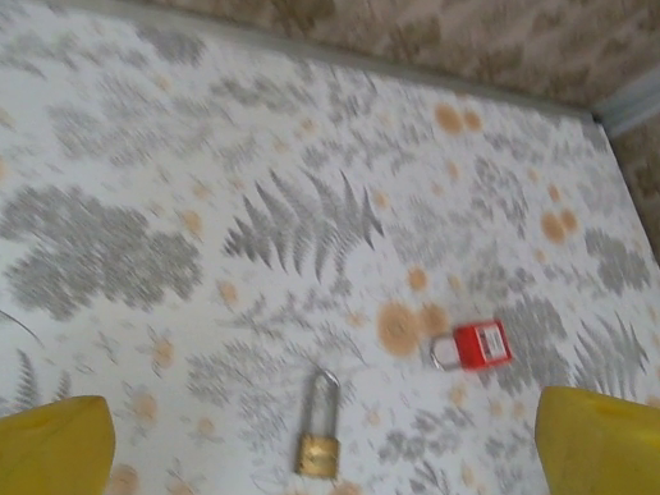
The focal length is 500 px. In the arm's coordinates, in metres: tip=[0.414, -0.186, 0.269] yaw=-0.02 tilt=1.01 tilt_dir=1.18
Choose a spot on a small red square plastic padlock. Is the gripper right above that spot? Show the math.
Small red square plastic padlock: at (481, 344)
Where the gripper would land: (108, 459)
Offset right in the picture ≈ 0.293 m
Offset up in the picture ≈ 0.095 m
Picture right, in the arm's axes = (cos(yaw), sin(yaw)) = (cos(-0.02), sin(-0.02)) = (1.000, -0.020)
Picture up, in the arm's axes = (-sin(yaw), cos(yaw)) = (0.020, 1.000)
Move = offset right · picture right + offset up · picture up = 0.293 · (1.000, -0.020) + 0.095 · (0.020, 1.000) = (0.295, 0.089) m
Target = tip + move = (0.414, -0.186) + (0.295, 0.089) = (0.709, -0.097) m
Length of the move = √(0.295² + 0.089²) = 0.308 m
Lined up (within 0.02 m)? 0.308 ≥ 0.02, so no
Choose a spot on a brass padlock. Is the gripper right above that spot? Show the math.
Brass padlock: at (316, 462)
Where the gripper would land: (108, 459)
Offset right in the picture ≈ 0.132 m
Offset up in the picture ≈ 0.000 m
Picture right, in the arm's axes = (cos(yaw), sin(yaw)) = (cos(-0.02), sin(-0.02)) = (1.000, -0.020)
Picture up, in the arm's axes = (-sin(yaw), cos(yaw)) = (0.020, 1.000)
Move = offset right · picture right + offset up · picture up = 0.132 · (1.000, -0.020) + 0.000 · (0.020, 1.000) = (0.132, -0.003) m
Target = tip + move = (0.414, -0.186) + (0.132, -0.003) = (0.546, -0.189) m
Length of the move = √(0.132² + (-0.003)²) = 0.132 m
Lined up (within 0.02 m)? 0.132 ≥ 0.02, so no
